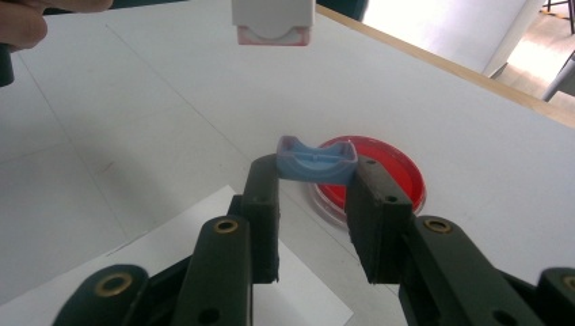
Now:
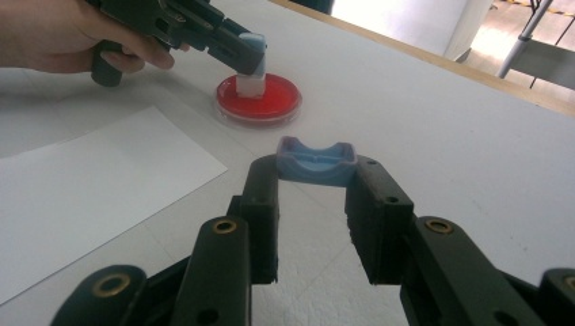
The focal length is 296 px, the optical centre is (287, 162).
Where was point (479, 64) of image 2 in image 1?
[514, 81]
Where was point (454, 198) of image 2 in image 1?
out of view
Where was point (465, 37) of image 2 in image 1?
[505, 52]
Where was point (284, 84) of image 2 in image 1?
[396, 159]
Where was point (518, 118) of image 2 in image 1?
out of view
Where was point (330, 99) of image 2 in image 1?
[448, 176]
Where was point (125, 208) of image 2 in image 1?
out of view
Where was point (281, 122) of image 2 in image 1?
hidden
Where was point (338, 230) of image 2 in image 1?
out of view
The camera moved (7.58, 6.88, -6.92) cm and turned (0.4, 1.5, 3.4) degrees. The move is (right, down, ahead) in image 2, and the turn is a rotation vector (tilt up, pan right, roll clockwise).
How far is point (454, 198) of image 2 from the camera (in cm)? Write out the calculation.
In image 1: out of view, so can't triangulate
Estimated depth ≈ 21.4 cm
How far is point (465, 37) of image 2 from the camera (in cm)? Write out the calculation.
In image 1: (505, 52)
Lens distortion: small
Without the rotation = (505, 52) rotated by (-0.4, -1.5, -3.4) degrees = (486, 44)
Shift in x = 486 - 465 = 21 px
Pixels from centre = 486 - 287 = 199 px
Depth = (focal length × move right - pixels from centre × move ahead) / shift = (296 × 7.58 - 199 × (-6.92)) / 21 = (2243.68 - (-1377.08)) / 21 = 3620.76 / 21 = 172.4 cm
